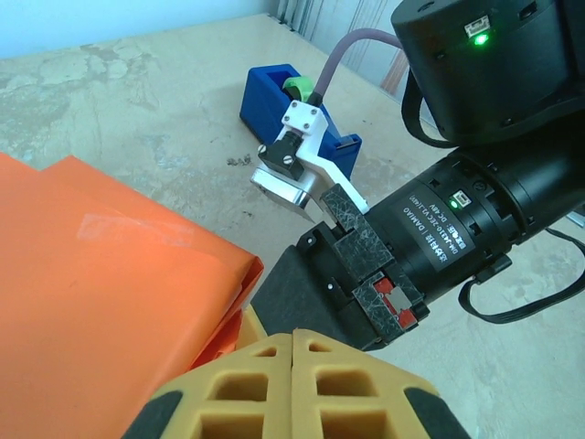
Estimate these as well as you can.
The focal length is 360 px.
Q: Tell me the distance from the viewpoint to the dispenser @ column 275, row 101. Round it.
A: The distance between the camera and the dispenser @ column 275, row 101 comes out to 38 centimetres.
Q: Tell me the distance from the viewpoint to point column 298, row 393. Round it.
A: The distance between the camera and point column 298, row 393 comes out to 6 centimetres.
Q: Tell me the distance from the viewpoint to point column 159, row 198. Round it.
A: The distance between the camera and point column 159, row 198 comes out to 33 centimetres.
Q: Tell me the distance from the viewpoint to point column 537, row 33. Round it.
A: The distance between the camera and point column 537, row 33 comes out to 12 centimetres.
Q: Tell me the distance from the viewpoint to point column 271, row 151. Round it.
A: The distance between the camera and point column 271, row 151 comes out to 20 centimetres.
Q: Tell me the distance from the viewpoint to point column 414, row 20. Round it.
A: The distance between the camera and point column 414, row 20 comes out to 13 centimetres.
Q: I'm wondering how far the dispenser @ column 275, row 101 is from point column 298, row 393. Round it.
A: distance from point column 298, row 393 to the dispenser @ column 275, row 101 is roughly 35 centimetres
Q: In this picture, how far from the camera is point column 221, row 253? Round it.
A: The estimated depth of point column 221, row 253 from the camera is 23 centimetres.
